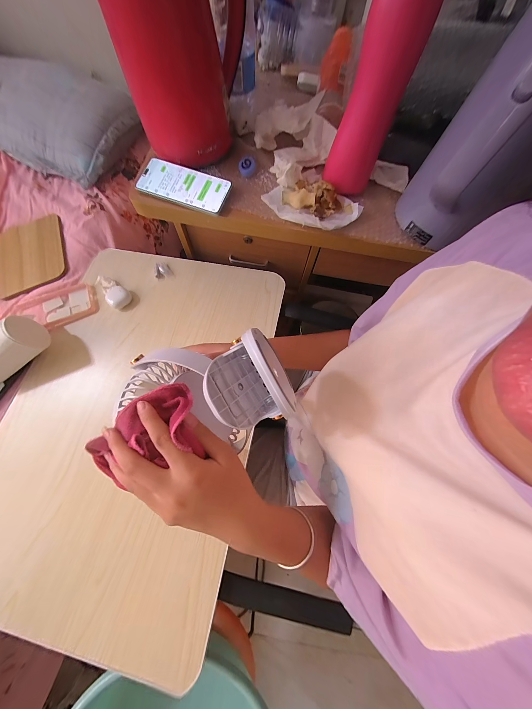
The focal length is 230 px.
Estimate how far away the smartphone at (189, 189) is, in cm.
40.3
